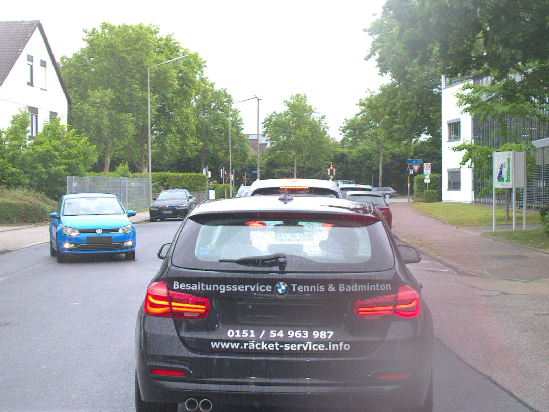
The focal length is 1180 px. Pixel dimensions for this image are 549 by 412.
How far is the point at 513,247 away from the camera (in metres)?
29.6

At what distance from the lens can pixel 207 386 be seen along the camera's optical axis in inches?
245

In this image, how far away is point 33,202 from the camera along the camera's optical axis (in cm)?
4500

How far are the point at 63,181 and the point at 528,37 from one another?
33.3 meters

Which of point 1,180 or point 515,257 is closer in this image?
point 515,257

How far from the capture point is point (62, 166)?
171 ft

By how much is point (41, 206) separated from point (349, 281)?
40.1 metres

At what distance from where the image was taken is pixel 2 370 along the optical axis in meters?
9.86

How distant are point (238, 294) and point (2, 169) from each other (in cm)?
4783

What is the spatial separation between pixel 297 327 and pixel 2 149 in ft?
160

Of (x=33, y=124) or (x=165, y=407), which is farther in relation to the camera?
(x=33, y=124)

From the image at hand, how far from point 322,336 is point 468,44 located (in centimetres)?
2508

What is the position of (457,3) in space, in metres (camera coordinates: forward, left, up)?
(25.47, -3.96, 4.35)

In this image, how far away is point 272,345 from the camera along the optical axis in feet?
20.6

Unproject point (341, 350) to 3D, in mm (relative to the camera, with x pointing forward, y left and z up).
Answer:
(6331, -359, -770)

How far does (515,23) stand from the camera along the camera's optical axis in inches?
1121

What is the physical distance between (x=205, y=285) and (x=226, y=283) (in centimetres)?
12

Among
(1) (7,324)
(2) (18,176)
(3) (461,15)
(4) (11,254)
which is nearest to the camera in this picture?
(1) (7,324)

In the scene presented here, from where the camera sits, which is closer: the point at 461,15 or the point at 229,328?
the point at 229,328

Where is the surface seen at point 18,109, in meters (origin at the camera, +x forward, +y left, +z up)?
(57.23, 12.53, 4.70)

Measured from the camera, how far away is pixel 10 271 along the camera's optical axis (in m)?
22.4

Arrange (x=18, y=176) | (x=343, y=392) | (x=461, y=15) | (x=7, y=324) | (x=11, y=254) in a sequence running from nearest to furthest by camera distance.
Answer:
(x=343, y=392)
(x=7, y=324)
(x=461, y=15)
(x=11, y=254)
(x=18, y=176)

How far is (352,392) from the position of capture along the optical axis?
6135 millimetres
